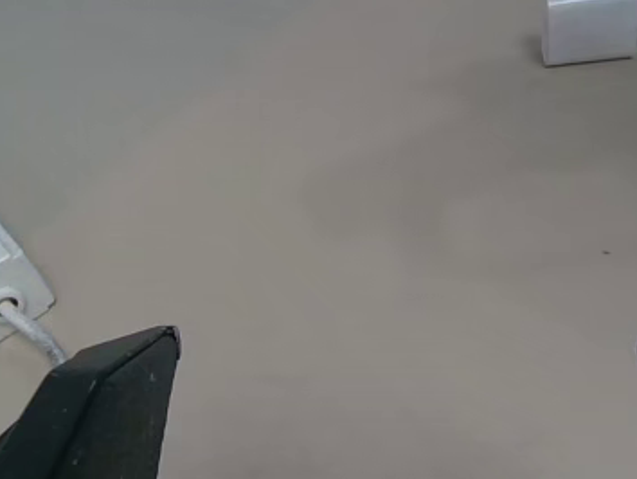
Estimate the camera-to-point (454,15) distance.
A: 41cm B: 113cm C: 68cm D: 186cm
A
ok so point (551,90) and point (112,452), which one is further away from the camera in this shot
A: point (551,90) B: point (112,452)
A
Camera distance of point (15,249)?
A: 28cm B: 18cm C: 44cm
A
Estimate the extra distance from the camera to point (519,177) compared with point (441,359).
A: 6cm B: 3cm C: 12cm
A
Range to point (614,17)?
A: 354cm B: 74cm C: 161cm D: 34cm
D
